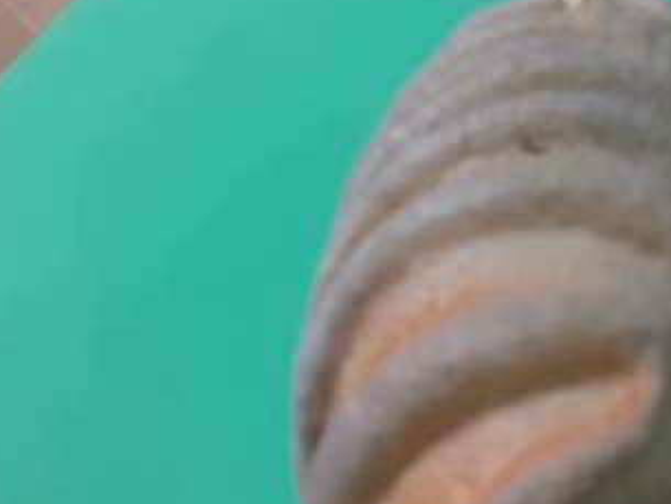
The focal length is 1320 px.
Q1. What distance is there between the spot at pixel (427, 51) and the spot at pixel (313, 34), in millimetres?
A1. 81

Q2. Could you estimate how far the spot at pixel (427, 51) is from the camera, in millimetres?
A2. 639

Q3. Is the spot at pixel (313, 34) more than 310 mm from where the picture was taken? (yes/no)
A3. Yes

Q4. Do you think the spot at pixel (111, 494) or the spot at pixel (284, 25) is closer to the camera?
A4. spot at pixel (111, 494)

Q5. Tell me how far into the scene the spot at pixel (342, 122) sits, measured from the camera. In millimetres, please.
A5. 644

